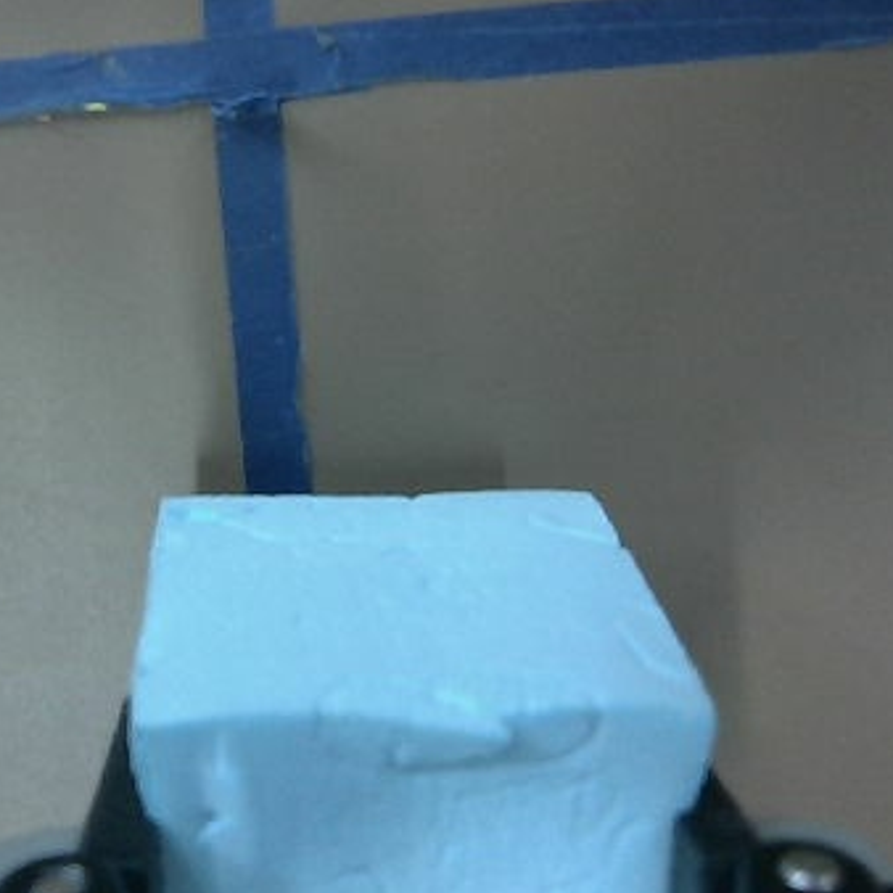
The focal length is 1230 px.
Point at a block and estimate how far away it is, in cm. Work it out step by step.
Location: (421, 717)
Edge pixels: (133, 719), (712, 719)
Size in the image = 712 - 133 = 579 px
Actual size: about 5.7 cm
Distance from the camera = focal length * actual size / size in the image = 1230 * 5.7 / 579 = 12.1 cm
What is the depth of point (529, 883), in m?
0.127
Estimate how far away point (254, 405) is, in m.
0.184
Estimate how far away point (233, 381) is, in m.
0.184
